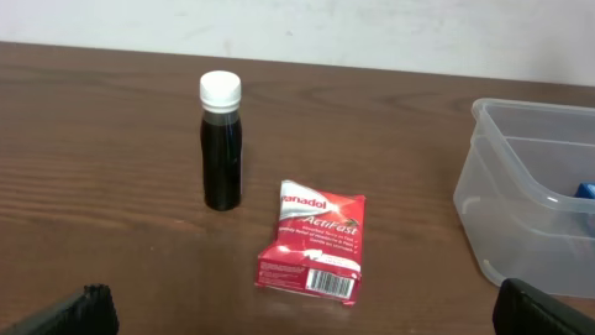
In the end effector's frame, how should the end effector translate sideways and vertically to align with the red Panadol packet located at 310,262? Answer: 1.0 cm right; 10.6 cm down
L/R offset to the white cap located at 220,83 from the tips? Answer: 5.3 cm left
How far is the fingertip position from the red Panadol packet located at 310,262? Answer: 17.5 cm
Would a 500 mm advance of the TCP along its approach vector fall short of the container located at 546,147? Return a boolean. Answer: False
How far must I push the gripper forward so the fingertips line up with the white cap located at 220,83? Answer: 20.9 cm
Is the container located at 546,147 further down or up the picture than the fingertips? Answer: Up
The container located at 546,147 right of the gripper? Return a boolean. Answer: True
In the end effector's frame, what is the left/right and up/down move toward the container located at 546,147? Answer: 21.1 cm right; 6.6 cm down
